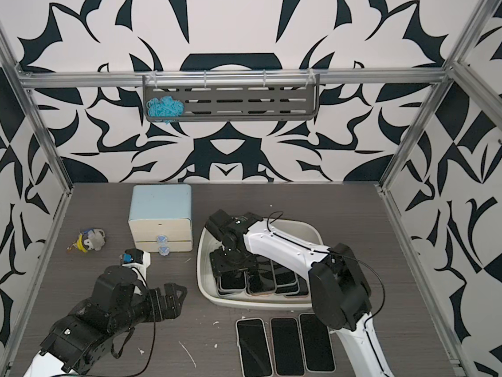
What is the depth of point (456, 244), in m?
0.923
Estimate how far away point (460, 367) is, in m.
0.854
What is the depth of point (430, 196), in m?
1.030
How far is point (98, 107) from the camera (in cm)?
102.4
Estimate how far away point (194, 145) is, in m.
1.145
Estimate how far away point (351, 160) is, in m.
1.188
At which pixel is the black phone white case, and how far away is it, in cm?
(286, 340), 86.2 cm
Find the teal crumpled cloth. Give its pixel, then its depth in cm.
(166, 106), 92.2 cm
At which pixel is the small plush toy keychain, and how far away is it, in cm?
(92, 238), 101.4 cm
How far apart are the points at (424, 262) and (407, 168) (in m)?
0.320
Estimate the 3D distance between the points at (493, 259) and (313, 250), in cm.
51.9
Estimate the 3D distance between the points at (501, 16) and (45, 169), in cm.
132.4
